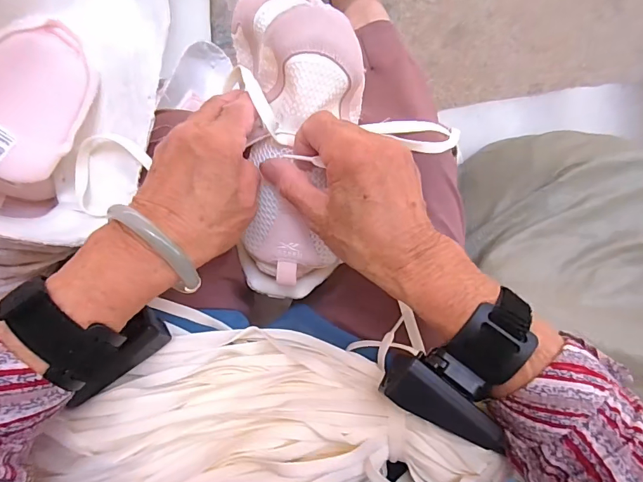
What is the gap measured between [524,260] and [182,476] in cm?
44.3

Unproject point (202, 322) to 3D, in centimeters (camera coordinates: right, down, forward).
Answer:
(-8.9, 6.1, 30.7)

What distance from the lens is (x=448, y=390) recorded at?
0.245 meters

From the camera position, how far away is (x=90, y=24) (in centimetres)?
28.6

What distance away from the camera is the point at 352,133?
0.794ft

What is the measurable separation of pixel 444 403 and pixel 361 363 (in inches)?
2.74

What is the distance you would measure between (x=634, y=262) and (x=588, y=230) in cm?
7.4

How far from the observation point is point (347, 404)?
0.878ft

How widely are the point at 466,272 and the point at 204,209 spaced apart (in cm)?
15.6

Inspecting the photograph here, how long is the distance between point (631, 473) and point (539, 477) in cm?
4.6

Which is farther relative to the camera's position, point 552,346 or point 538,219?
point 538,219

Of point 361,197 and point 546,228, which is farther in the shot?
point 546,228

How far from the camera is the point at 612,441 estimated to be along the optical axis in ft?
0.696

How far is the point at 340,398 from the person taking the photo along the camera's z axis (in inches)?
10.59

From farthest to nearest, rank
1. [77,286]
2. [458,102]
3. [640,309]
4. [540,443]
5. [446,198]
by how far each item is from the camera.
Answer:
[458,102] > [640,309] > [446,198] > [540,443] > [77,286]

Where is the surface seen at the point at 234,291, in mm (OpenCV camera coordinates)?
(-73, 44, 348)

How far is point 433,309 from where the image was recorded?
0.237m

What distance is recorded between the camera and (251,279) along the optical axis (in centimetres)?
35.3

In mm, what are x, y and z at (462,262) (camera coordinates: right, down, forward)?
(84, 14, 252)

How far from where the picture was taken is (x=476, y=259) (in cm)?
54.9

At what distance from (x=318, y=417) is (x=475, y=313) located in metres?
0.116

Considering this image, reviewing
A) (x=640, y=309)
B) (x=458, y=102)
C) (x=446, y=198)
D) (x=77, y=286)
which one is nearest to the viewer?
(x=77, y=286)
